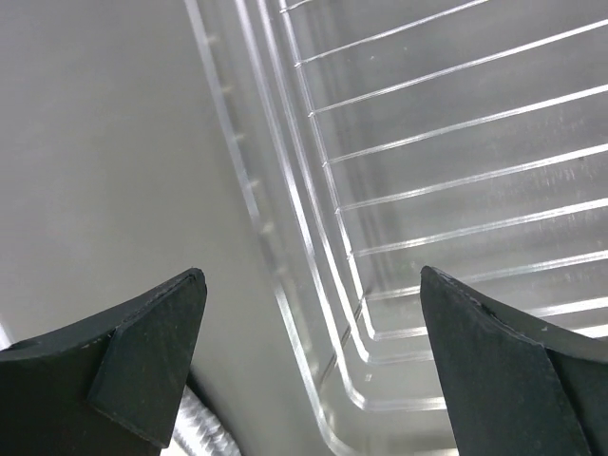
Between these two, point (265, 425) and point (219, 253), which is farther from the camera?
point (265, 425)

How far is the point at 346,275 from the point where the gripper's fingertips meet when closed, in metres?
0.119

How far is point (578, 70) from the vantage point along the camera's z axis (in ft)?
0.682

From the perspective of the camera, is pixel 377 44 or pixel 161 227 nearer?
pixel 377 44

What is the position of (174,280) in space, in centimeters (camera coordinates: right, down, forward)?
(-4.6, 1.8, 12.7)

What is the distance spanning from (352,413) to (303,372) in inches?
2.00

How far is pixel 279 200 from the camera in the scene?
262 mm

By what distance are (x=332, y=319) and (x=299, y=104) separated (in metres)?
0.154

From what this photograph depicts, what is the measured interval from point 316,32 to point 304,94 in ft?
0.123

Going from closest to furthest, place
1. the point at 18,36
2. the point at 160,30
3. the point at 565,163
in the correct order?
the point at 565,163 < the point at 160,30 < the point at 18,36

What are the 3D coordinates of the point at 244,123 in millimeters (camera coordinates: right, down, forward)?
(-44, -72, 253)

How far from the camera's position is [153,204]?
0.926 ft

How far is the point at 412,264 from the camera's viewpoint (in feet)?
0.832

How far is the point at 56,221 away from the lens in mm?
304

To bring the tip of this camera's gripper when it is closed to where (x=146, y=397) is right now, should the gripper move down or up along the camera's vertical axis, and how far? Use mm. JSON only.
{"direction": "down", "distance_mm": 26}

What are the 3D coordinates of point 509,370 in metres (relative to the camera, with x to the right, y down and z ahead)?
(0.044, 0.031, 0.081)

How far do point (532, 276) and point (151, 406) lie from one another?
0.771 ft

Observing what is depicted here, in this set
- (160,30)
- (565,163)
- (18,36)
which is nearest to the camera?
(565,163)

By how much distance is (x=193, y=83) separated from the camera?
254mm

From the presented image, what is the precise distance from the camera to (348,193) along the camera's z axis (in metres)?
0.251

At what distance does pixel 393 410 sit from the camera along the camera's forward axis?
0.930ft

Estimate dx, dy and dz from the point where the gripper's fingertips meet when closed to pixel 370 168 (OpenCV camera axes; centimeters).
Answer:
(4.0, -5.9, 9.5)

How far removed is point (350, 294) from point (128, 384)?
0.637 ft

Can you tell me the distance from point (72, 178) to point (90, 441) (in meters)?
0.272

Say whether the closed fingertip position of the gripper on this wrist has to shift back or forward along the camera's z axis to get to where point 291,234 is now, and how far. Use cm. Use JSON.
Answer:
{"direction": "forward", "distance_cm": 11.6}

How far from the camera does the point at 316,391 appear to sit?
293mm

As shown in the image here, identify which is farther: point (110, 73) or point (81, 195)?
point (81, 195)
